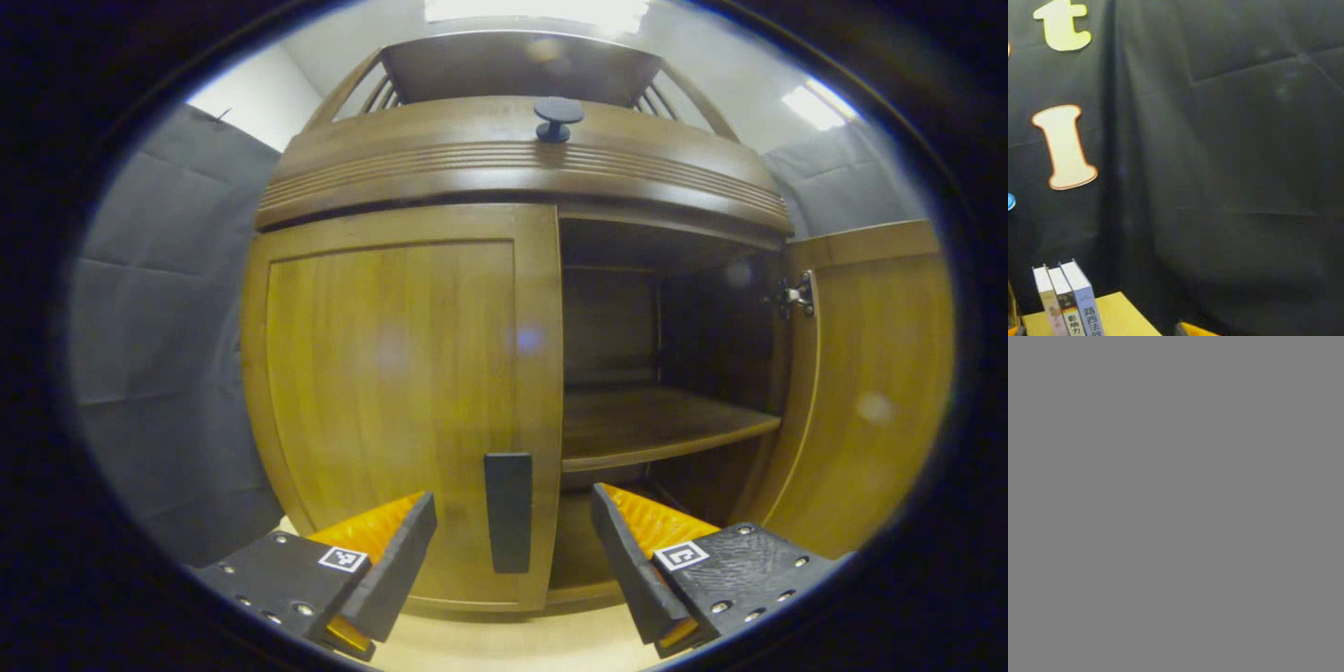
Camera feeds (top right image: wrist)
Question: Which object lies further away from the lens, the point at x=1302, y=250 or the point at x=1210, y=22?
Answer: the point at x=1210, y=22

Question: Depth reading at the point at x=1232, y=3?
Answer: approximately 28.9 in

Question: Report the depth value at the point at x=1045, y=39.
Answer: approximately 38.4 in

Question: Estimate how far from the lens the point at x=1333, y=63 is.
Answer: approximately 22.1 in

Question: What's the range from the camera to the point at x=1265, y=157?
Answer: approximately 27.3 in

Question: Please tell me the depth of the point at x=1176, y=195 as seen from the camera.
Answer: approximately 35.4 in

